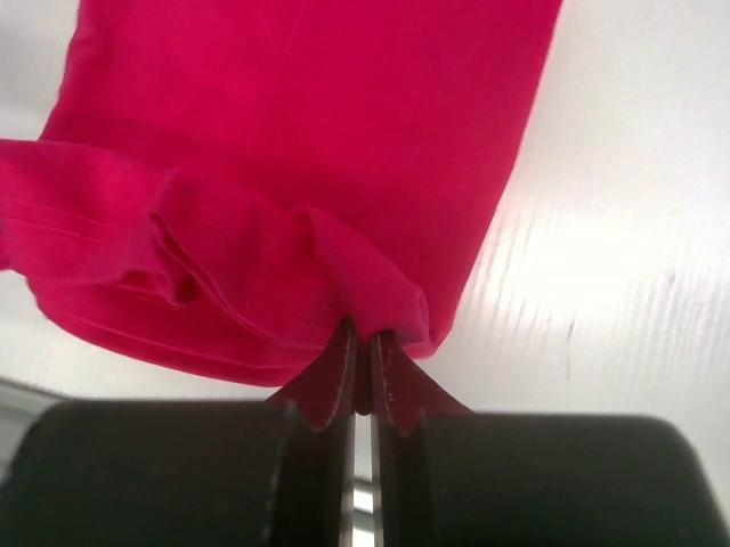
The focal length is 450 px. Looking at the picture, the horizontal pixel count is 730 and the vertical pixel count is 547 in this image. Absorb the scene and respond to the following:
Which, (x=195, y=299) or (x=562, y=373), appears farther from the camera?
(x=562, y=373)

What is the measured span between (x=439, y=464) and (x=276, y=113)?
197 mm

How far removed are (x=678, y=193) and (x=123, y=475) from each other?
0.226 metres

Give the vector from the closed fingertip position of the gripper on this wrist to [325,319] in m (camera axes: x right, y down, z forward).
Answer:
(-0.013, -0.004, 0.005)

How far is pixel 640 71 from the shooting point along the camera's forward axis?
189 mm

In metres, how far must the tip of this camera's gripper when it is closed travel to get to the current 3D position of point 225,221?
0.065

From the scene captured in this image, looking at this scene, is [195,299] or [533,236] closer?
[195,299]

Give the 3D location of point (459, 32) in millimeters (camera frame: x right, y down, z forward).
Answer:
(41, -109, 194)

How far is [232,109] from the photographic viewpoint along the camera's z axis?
7.99 inches

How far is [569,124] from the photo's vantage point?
194 mm

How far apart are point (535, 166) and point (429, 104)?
0.055 meters

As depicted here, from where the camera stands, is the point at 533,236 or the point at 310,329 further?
the point at 533,236

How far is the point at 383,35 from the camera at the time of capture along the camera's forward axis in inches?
7.76

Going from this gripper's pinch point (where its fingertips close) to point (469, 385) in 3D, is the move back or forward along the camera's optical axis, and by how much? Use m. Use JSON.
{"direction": "forward", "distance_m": 0.056}

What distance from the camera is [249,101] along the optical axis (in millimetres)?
203

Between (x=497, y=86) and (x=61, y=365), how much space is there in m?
0.258

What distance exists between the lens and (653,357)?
0.196 meters

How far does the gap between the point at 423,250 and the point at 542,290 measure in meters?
0.057

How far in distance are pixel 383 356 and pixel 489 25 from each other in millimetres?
161

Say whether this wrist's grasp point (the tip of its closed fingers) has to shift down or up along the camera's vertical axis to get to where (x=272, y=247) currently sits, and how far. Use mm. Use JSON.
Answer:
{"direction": "up", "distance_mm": 29}

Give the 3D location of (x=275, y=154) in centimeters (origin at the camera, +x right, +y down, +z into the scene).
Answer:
(-4.1, -5.7, 20.1)

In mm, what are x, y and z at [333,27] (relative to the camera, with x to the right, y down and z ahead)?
(-15, -113, 199)

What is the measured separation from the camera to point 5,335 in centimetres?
23.6

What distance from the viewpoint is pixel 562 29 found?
0.192 meters

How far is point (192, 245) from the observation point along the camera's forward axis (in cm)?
15.3
